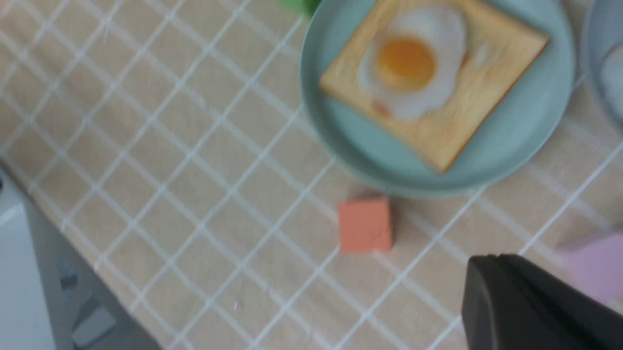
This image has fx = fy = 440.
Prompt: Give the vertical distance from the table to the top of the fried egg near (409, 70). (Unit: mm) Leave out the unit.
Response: 26

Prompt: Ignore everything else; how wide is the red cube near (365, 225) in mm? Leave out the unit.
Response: 35

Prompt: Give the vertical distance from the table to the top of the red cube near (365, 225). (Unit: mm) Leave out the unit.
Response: 34

